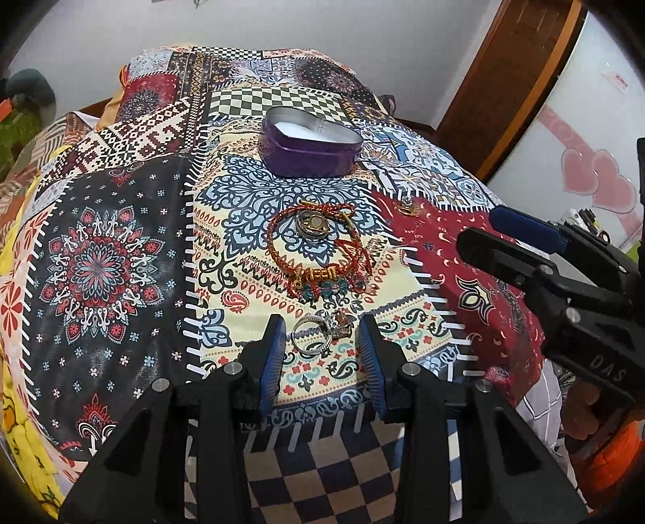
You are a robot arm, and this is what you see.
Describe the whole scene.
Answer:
Several pieces of jewellery and a small open container lie on a surface covered with a boldly patterned patchwork cloth. Black gripper jaws reach in from the bottom of the view, and another gripper is visible on the right. Behind them are a pale wall, a brown door and a white surface decorated with pink hearts.
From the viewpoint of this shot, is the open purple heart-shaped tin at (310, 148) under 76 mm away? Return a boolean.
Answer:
false
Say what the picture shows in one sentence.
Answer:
It shows a gripper's view of jewellery and a small open container resting on a patterned patchwork cloth in a room.
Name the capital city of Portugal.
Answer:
The capital of Portugal is Lisbon.
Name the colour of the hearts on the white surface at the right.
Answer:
Pink
